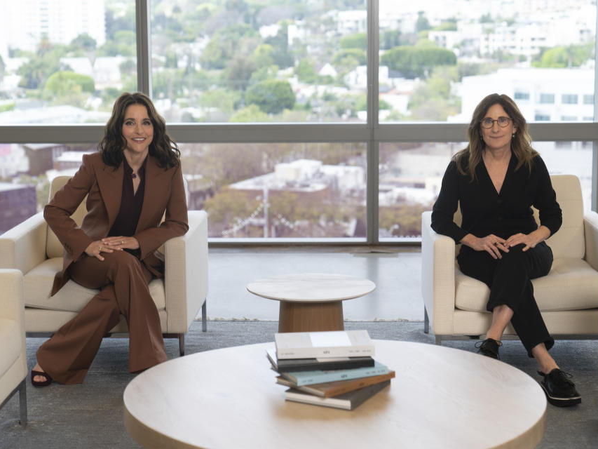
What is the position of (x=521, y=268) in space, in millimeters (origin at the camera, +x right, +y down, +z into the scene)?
(952, 187, 3519)

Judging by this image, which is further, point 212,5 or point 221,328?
point 212,5

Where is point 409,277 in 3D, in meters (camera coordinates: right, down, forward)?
(0.74, 0.36, 5.54)

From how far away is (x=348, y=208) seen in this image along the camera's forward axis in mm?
6624

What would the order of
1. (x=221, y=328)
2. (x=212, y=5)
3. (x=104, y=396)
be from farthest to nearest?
(x=212, y=5), (x=221, y=328), (x=104, y=396)

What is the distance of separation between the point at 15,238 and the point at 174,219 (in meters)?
0.71

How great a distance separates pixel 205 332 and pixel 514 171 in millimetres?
1766

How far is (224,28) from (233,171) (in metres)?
1.12

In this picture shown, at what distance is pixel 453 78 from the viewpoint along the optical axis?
6.45m

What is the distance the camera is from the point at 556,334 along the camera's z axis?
3.59 meters

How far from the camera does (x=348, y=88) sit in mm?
6491

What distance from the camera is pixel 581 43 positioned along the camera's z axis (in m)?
6.41

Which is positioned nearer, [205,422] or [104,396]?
[205,422]

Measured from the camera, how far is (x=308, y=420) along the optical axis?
2139 millimetres

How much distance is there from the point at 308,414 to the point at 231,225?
453cm

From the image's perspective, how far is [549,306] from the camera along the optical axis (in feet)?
11.7

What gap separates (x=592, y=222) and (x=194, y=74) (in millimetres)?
3571

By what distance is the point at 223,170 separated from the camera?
6552mm

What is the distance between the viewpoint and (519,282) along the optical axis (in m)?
3.48

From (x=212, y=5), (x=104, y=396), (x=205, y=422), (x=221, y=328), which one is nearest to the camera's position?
(x=205, y=422)

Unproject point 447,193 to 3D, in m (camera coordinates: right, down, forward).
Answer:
(0.71, -0.15, 3.95)

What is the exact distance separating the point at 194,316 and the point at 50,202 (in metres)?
0.86

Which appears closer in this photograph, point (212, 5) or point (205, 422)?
point (205, 422)
